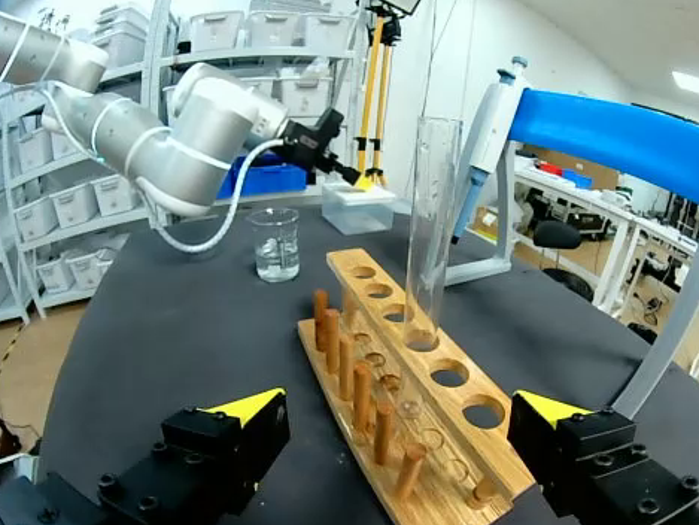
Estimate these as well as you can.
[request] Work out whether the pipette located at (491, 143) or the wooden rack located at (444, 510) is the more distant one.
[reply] the pipette
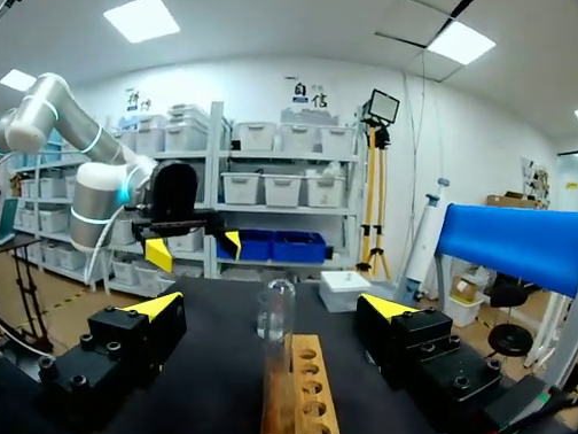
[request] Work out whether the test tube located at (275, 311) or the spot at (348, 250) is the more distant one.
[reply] the spot at (348, 250)
